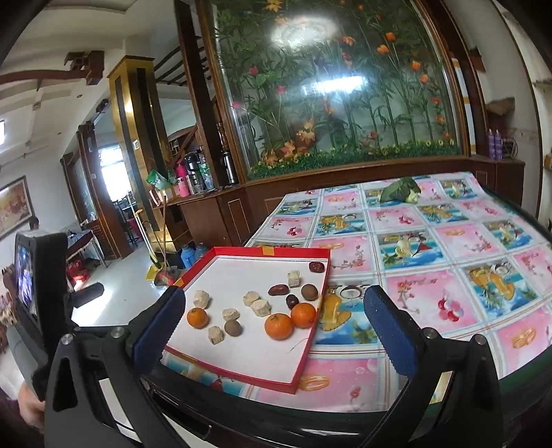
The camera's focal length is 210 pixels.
* **farther target (the spot at pixel column 234, row 395, the spot at pixel column 153, row 281):** the spot at pixel column 153, row 281
* **distance the spot at pixel column 280, row 383 to the spot at pixel column 188, row 159:** 6.5ft
* **the spot at pixel column 98, row 229 to the spot at pixel column 277, row 312 straight line:** 13.1ft
